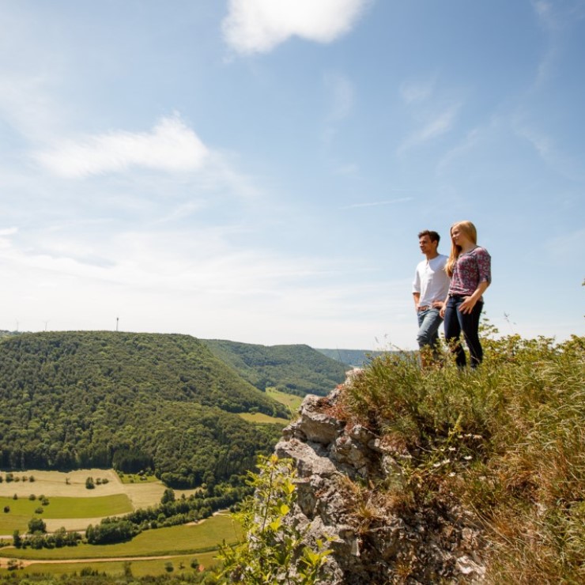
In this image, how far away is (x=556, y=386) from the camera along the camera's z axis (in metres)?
3.54

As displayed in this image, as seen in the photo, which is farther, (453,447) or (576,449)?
(453,447)

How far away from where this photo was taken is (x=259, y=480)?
3033mm

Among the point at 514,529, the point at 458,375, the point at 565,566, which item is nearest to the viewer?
the point at 565,566

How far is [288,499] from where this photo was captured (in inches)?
106

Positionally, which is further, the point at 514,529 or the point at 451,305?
the point at 451,305

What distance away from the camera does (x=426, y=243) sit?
21.4 feet

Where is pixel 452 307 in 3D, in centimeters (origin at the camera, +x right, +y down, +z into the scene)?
(237, 23, 555)

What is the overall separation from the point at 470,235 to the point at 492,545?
159 inches

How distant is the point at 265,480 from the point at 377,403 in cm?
196

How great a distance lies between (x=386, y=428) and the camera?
13.8 feet

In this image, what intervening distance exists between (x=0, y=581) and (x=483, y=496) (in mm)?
82275

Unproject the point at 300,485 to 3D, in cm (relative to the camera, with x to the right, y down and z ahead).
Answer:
(10, 224, 435)

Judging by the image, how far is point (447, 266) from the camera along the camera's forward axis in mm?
5914

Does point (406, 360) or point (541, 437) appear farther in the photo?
point (406, 360)

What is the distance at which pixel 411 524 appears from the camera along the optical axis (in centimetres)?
342

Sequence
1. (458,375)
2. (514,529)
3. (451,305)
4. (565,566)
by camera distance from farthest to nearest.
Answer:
(451,305) → (458,375) → (514,529) → (565,566)

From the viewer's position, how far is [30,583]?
55.2 meters

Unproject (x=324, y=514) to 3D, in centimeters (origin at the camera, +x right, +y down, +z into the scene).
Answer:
(34, 233, 396)

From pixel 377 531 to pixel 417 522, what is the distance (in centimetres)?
38

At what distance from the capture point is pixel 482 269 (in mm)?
5238

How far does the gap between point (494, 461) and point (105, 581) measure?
74798 mm

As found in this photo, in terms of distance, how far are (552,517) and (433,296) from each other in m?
4.06
